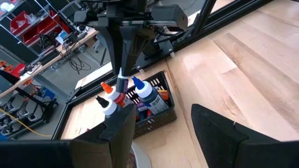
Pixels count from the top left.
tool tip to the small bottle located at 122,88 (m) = 0.148
